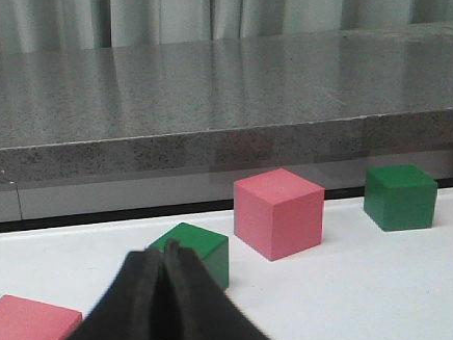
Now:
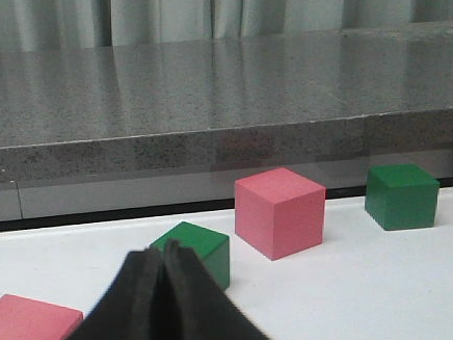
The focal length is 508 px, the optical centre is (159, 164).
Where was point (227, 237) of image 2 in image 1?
[226, 238]
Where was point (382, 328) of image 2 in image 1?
[381, 328]
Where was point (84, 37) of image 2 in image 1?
[84, 39]
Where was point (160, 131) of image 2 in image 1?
[159, 132]
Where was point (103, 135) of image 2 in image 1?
[102, 136]
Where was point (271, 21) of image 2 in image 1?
[271, 22]
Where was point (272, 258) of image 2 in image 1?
[271, 258]
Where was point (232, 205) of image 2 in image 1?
[231, 206]
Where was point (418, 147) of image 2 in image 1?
[416, 147]
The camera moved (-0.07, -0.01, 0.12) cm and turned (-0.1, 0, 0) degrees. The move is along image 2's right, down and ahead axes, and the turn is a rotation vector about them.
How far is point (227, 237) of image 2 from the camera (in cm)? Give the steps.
Match in image 1: (226, 238)
Lens distortion: small
Without the rotation = (226, 238) rotated by (0.1, 0, 0) degrees = (226, 237)
Disparity in x = 226 - 227 = -1 px, too small to triangulate
Estimated depth ≈ 42.1 cm
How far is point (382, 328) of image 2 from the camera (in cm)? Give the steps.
Match in image 1: (381, 328)
Lens distortion: small
Without the rotation = (381, 328) rotated by (0.1, 0, 0) degrees = (381, 327)
Disparity in x = 381 - 382 = -1 px, too small to triangulate
Estimated depth ≈ 38.4 cm
